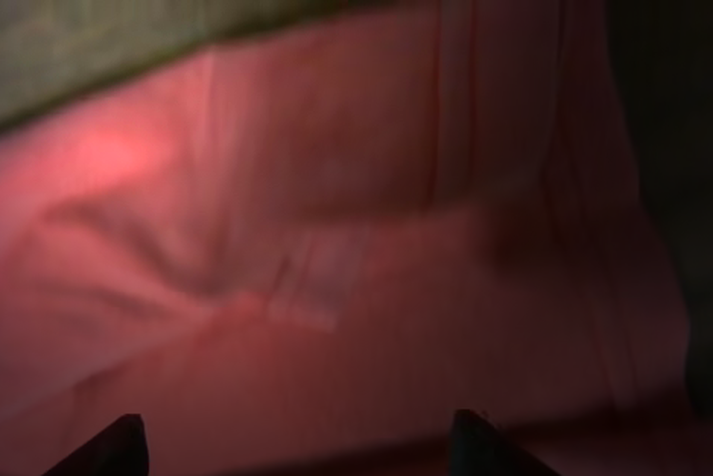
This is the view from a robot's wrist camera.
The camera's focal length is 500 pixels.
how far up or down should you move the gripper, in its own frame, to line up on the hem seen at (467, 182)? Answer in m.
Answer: Looks like 0.042 m up.
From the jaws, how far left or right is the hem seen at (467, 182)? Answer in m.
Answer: Close to 0.041 m right.
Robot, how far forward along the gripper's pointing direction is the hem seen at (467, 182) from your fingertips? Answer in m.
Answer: 0.044 m ahead.
